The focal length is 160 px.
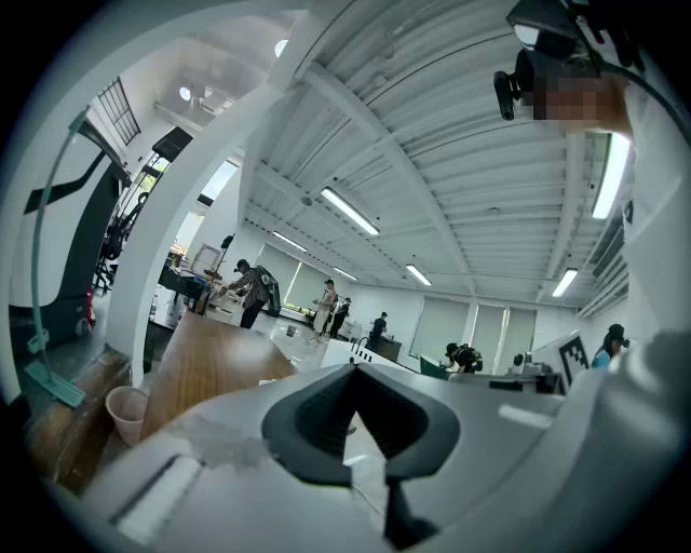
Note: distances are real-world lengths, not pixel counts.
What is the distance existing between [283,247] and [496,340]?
22.148 feet

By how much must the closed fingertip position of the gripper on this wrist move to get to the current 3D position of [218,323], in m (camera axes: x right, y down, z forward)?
(-0.862, 0.235, 0.768)

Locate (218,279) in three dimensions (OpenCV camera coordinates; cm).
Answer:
(-303.1, -0.5, 318.4)

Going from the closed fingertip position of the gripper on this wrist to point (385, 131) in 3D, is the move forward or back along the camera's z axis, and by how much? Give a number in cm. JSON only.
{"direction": "forward", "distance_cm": 115.2}

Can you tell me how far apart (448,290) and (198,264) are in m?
7.820

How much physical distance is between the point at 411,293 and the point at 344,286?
2.136 meters

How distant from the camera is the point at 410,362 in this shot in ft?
13.635

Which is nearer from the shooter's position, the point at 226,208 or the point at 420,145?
the point at 420,145

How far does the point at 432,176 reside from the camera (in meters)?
1.670

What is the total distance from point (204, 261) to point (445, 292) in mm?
7643

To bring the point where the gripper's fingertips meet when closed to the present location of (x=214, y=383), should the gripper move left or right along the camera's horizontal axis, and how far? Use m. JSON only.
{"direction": "left", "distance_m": 0.441}

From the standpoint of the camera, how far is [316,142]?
172.0cm

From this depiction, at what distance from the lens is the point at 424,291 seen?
15.562ft

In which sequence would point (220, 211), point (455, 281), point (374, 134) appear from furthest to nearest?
1. point (220, 211)
2. point (455, 281)
3. point (374, 134)

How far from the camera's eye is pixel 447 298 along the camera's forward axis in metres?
4.355

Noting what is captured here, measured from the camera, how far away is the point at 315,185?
2539mm

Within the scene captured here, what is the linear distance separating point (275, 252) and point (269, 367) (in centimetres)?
501.8

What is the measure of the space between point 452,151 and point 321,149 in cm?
160.2

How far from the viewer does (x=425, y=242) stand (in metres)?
3.000

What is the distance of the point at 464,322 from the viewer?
386.4cm

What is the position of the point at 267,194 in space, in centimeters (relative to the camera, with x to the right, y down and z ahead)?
(-188.7, -193.6, 326.0)

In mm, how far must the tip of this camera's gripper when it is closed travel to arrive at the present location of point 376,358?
2521

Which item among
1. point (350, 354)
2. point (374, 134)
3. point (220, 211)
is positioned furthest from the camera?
point (220, 211)

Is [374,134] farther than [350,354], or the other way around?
[350,354]

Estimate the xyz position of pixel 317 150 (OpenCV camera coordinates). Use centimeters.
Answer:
(-42.6, -172.7, 183.4)

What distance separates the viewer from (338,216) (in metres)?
3.215

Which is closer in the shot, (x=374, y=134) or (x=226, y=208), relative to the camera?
(x=374, y=134)
